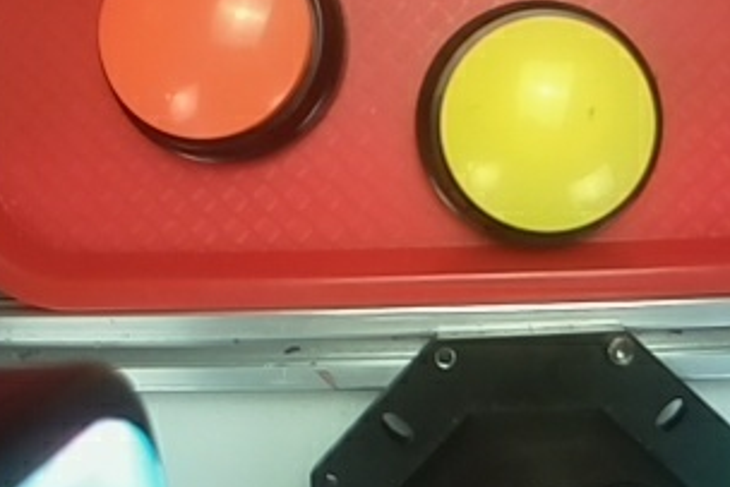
1. If we keep only the pixel columns to the right of the yellow button at (539, 121)'s center, is the orange button at (210, 32)'s center kept?
no
2. Which of the yellow button at (539, 121) or the orange button at (210, 32) does not have the other one to its left, from the camera's view?
the orange button
